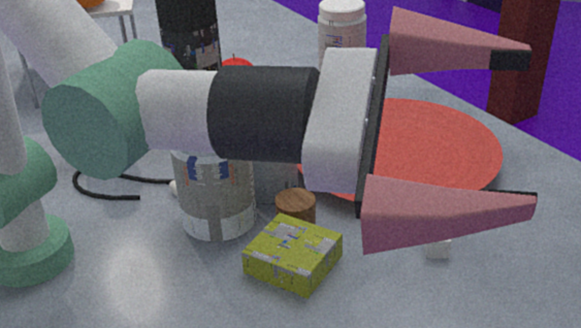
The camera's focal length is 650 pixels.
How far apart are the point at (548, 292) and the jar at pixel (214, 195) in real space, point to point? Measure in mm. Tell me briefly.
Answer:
About 337 mm, straight-line.
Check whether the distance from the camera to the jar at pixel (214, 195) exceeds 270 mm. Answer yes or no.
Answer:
yes
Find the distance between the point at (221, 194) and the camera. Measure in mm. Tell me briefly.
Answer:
Close to 658 mm.
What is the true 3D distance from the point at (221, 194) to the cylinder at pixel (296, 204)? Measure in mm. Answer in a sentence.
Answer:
I get 88 mm.
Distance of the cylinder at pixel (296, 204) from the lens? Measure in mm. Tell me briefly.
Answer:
Around 698 mm.
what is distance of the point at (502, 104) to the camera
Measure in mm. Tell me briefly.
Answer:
Depth: 2645 mm.
